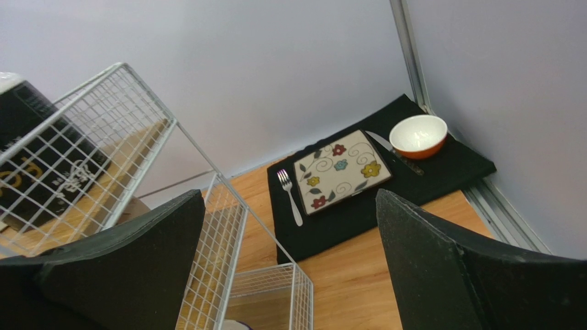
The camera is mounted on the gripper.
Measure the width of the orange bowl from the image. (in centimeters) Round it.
12
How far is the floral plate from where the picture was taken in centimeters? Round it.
73
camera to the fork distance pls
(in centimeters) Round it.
73
